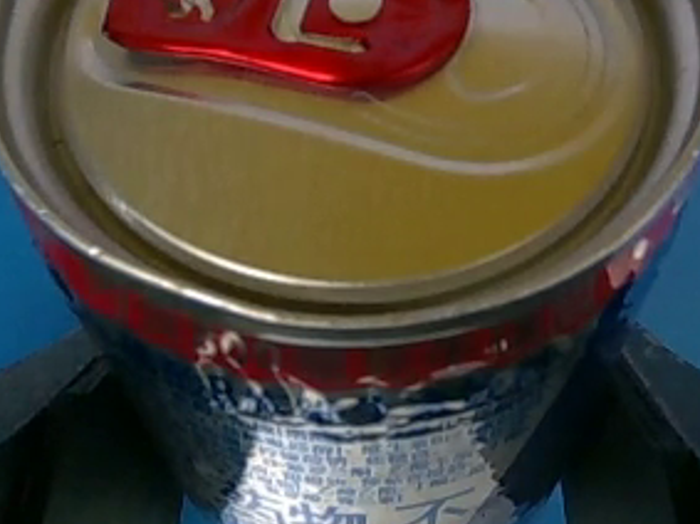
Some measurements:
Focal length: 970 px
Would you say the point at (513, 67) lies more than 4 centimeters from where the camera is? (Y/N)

Y.

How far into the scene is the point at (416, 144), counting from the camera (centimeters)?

6.6 centimeters.

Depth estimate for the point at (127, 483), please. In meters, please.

0.109 meters.

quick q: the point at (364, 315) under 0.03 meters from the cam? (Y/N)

N.

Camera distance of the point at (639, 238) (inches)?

2.5 inches.

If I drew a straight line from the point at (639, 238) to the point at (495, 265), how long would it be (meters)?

0.010 meters.

